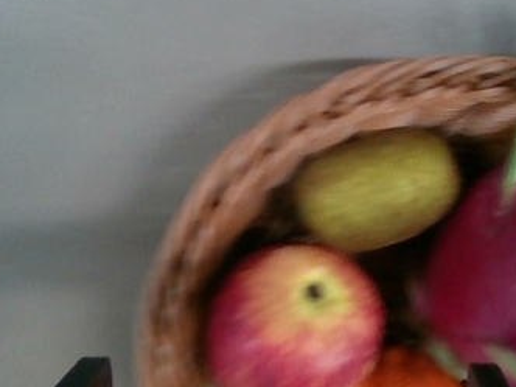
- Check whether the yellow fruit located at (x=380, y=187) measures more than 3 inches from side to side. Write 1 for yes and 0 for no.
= 0
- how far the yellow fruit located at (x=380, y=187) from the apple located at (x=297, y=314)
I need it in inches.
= 2.3
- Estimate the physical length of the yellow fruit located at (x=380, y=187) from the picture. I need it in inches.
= 2.6
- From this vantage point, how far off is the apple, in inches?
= 9.1
